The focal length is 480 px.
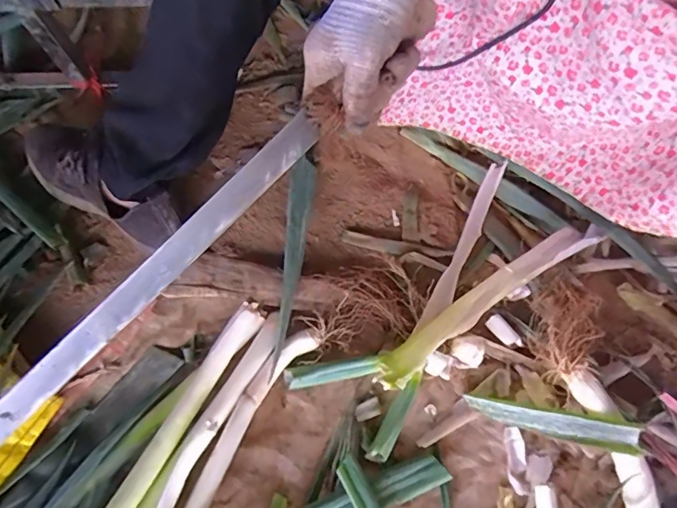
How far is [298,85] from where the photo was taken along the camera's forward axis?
0.67 metres

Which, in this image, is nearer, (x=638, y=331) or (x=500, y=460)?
(x=500, y=460)

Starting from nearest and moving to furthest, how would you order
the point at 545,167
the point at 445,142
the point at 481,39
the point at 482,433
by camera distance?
1. the point at 481,39
2. the point at 482,433
3. the point at 545,167
4. the point at 445,142

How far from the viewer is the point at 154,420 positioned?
52.7cm

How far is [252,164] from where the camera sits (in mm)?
350

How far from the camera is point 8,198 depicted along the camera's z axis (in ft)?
2.03

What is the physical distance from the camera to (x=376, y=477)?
1.638 ft

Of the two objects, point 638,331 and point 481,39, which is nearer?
point 481,39

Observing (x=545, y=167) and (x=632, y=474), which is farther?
(x=545, y=167)

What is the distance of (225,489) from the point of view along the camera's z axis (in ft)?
1.68

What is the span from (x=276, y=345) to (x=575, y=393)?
315 millimetres

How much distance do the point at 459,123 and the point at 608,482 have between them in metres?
0.44

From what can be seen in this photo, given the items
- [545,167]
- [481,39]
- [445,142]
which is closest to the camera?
[481,39]

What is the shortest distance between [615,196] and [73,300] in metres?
0.63

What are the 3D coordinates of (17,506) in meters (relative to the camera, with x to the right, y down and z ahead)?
(-0.333, 0.262, 0.501)

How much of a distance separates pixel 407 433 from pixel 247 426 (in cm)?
17.3

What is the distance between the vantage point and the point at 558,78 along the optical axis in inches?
17.83

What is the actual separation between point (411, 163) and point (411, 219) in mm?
86

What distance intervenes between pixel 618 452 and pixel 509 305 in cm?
17.9

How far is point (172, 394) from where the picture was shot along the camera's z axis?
53.6cm

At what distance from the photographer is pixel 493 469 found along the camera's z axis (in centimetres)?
51.0

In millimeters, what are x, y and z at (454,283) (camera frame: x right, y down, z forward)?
(136, 35, 567)

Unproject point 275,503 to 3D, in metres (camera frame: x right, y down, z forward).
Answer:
(-0.065, 0.257, 0.498)
